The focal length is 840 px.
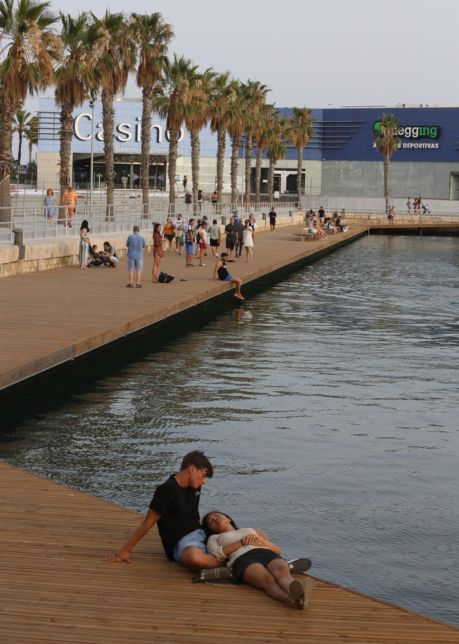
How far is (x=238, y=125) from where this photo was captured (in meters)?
67.4

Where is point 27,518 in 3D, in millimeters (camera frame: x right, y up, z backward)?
(-1705, -1656, -7125)

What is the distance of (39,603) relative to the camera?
17.8 ft

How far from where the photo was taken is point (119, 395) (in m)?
13.7

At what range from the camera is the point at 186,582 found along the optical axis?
596cm

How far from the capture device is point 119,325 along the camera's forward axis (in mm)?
16438

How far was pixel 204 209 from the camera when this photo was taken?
51.6 metres

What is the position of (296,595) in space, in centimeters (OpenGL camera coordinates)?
(43, -176, -545)

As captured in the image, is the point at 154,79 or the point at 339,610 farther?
the point at 154,79

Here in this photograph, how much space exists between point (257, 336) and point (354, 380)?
483 centimetres

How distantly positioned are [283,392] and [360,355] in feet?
12.7

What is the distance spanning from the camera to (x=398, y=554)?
7.68m

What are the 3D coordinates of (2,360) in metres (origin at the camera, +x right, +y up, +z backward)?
(-3.52, -0.59, -13.05)

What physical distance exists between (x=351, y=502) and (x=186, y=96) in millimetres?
46685

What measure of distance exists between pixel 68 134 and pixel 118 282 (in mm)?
14970

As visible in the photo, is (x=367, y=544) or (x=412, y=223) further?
(x=412, y=223)

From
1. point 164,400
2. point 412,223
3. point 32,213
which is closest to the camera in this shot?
point 164,400

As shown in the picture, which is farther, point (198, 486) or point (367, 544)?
point (367, 544)

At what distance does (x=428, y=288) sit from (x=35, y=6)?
18.3 m

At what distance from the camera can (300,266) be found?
38.1 m

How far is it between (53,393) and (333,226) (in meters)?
48.3

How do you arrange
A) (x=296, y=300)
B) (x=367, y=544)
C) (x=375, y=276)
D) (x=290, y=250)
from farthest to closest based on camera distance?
(x=290, y=250) > (x=375, y=276) > (x=296, y=300) > (x=367, y=544)

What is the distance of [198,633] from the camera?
5133 mm
